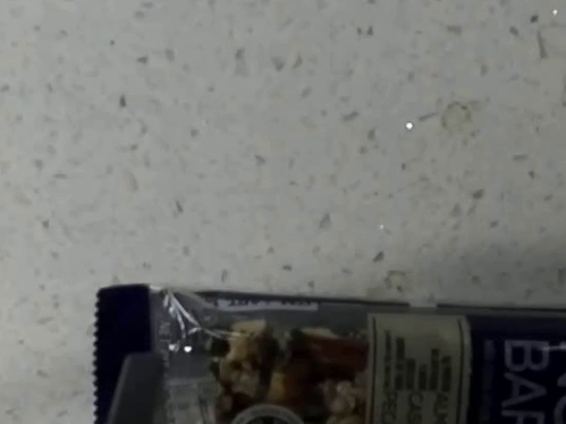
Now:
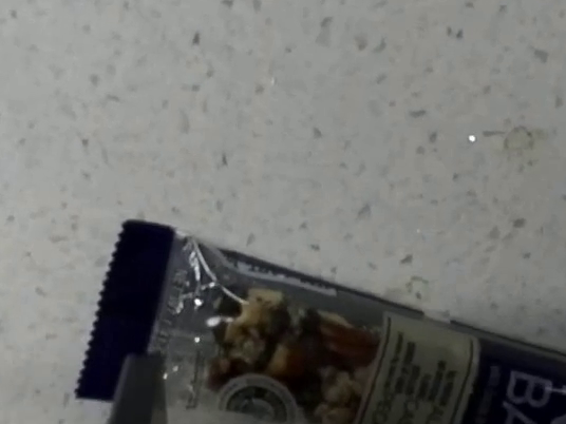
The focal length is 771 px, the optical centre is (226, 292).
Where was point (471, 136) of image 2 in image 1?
[408, 124]
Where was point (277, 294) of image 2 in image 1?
[260, 323]
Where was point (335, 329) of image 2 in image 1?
[323, 343]
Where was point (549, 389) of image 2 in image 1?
[547, 349]
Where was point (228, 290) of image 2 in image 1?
[212, 331]
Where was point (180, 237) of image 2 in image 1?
[155, 292]
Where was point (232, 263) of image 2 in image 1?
[212, 302]
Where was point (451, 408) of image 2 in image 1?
[455, 392]
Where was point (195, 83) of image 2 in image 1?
[133, 143]
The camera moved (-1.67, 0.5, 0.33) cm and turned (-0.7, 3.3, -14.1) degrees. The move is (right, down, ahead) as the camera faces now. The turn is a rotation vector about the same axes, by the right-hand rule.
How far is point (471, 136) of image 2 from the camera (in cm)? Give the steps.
Same point in image 1: (408, 124)
Lens distortion: small
With the camera's turn undone = (408, 124) rotated by (0.7, -3.3, 14.1) degrees = (399, 160)
Shift in x = 399 - 471 = -72 px
Pixels from centre = 399 - 226 = 173 px
Depth = (focal length · move right - pixels from centre · move ahead) / shift = (771 · (-1.67) - 173 · 0.33) / (-72) = (-1287.57 - 57.09) / (-72) = -1344.66 / (-72) = 18.7 cm
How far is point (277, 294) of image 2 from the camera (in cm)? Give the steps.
Same point in image 1: (260, 323)
Lens distortion: small
With the camera's turn undone = (260, 323) rotated by (0.7, -3.3, 14.1) degrees = (209, 316)
Shift in x = 209 - 277 = -68 px
Pixels from centre = 209 - 226 = -17 px
Depth = (focal length · move right - pixels from centre · move ahead) / shift = (771 · (-1.67) - (-17) · 0.33) / (-68) = (-1287.57 - (-5.61)) / (-68) = -1281.96 / (-68) = 18.9 cm
